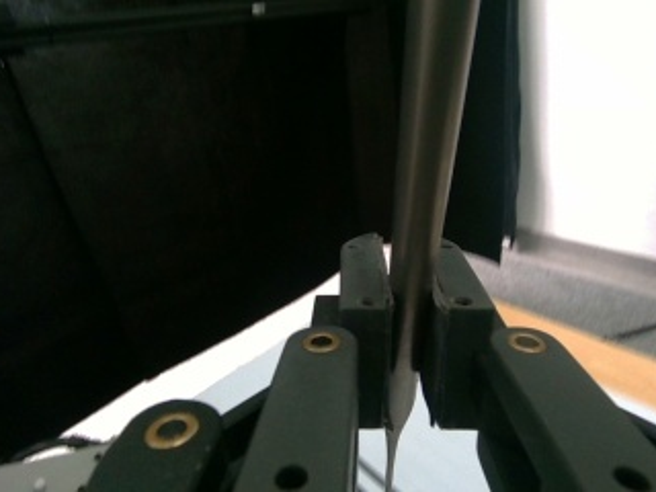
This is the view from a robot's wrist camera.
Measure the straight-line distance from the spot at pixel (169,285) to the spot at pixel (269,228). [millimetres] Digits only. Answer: 339
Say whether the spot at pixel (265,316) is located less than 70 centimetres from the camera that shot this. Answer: Nope.
